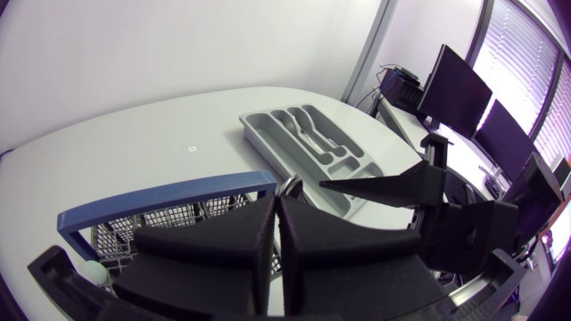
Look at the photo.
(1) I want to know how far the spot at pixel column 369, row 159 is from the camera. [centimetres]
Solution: 54.3
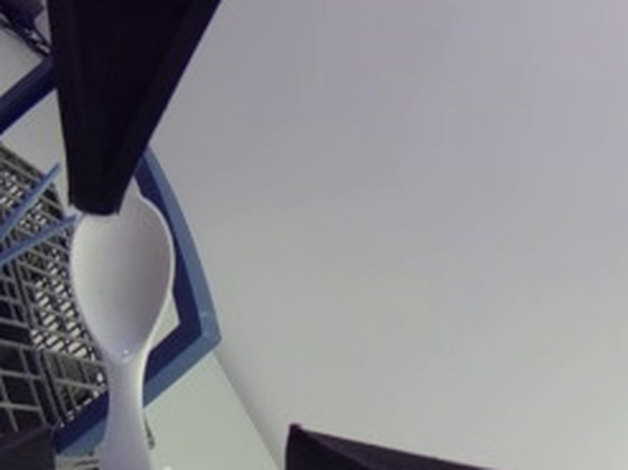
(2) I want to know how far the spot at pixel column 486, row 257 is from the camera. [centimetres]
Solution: 74.6
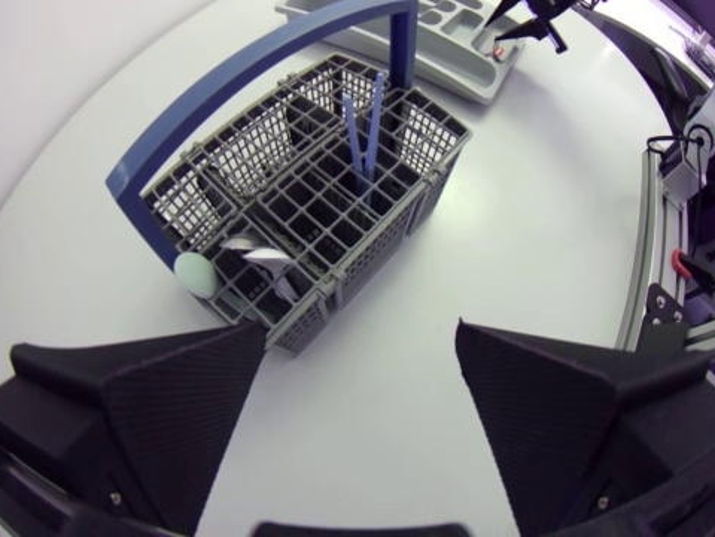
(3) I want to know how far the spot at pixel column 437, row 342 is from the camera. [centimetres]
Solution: 30.0
